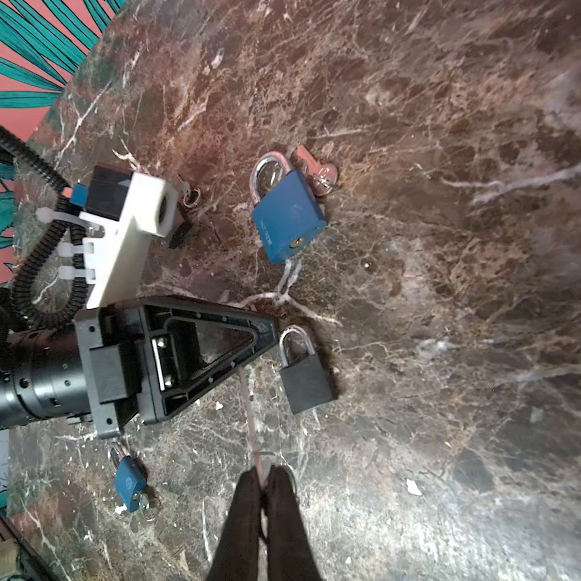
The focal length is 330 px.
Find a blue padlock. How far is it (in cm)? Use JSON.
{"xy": [287, 214], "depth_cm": 20.8}
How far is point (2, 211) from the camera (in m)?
0.739
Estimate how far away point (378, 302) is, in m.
0.184
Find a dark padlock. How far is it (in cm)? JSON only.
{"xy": [307, 378], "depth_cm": 19.9}
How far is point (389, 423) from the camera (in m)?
0.178
